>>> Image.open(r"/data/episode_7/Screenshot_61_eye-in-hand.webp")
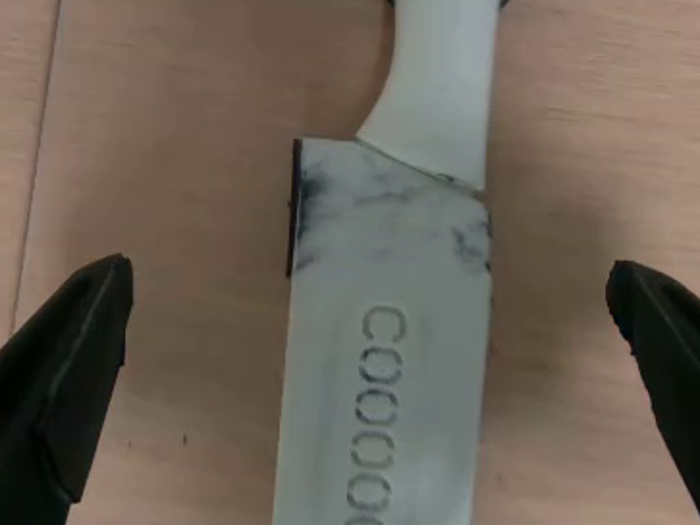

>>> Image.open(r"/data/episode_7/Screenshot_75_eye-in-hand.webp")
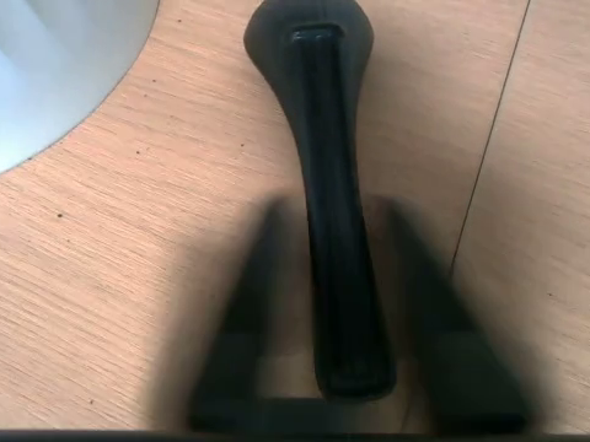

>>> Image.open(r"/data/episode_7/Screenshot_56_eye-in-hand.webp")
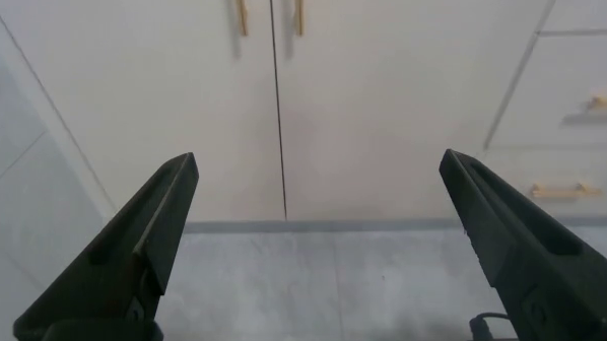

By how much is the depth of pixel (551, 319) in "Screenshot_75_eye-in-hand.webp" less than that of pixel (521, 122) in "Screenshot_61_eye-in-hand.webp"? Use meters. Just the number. 0.035
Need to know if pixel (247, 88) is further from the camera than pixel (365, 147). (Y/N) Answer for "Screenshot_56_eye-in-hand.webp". N.
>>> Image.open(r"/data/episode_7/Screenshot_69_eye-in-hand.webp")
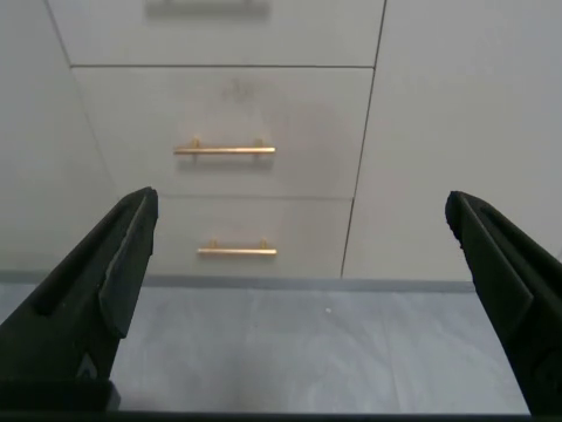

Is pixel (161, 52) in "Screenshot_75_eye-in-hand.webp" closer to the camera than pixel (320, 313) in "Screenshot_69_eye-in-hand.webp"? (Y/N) Y.
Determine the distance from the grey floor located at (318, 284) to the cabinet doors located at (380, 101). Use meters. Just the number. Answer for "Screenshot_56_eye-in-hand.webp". 0.472
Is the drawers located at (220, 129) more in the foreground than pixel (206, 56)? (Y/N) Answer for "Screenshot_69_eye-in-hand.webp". N.
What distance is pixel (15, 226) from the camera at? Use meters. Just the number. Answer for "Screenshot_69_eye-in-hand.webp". 0.731
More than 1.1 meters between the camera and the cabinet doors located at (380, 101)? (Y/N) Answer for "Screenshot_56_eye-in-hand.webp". N.
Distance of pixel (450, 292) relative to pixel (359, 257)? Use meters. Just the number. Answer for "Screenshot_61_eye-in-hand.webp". 0.022
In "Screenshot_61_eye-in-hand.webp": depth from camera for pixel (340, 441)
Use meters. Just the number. 0.141
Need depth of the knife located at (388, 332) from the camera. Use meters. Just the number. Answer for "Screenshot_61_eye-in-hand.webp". 0.142
